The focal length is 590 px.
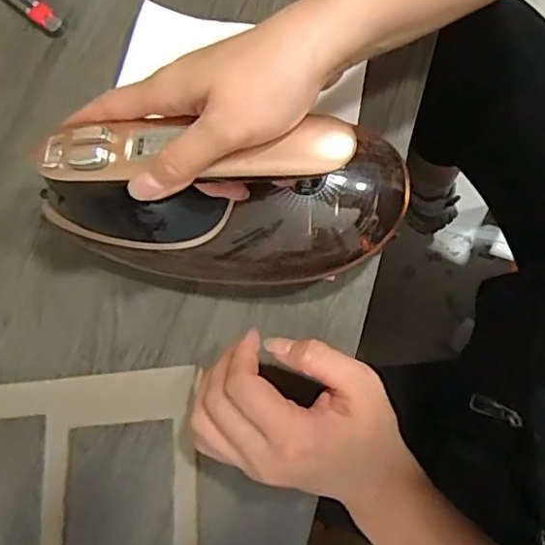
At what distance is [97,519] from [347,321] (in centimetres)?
20.0

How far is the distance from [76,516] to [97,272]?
158 mm

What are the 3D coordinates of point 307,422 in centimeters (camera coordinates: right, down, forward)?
(2.2, 7.8, 33.4)

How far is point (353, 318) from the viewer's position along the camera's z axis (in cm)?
42.2

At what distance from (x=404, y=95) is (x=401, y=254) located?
27.37 inches

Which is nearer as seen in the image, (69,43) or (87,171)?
(87,171)

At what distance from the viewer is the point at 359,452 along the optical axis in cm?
34.8

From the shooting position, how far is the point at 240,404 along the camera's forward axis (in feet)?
1.124

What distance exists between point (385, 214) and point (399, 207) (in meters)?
0.012

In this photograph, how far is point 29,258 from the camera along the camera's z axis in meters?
0.471

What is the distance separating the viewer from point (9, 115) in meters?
0.491

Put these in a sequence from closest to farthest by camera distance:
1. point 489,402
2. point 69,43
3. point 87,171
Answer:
point 87,171
point 489,402
point 69,43

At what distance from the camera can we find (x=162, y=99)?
301 mm

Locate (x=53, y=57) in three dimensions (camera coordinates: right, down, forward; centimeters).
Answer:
(-17.4, -17.7, 49.5)

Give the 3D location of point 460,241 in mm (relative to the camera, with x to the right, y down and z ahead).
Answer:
(366, -61, 1112)

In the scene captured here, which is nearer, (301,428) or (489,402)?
(301,428)

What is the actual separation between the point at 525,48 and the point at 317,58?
1.069ft

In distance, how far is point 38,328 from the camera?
1.512 ft

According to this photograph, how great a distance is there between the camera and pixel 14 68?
499 millimetres

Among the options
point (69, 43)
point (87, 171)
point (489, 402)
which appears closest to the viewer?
point (87, 171)

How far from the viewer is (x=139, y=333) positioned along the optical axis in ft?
1.462
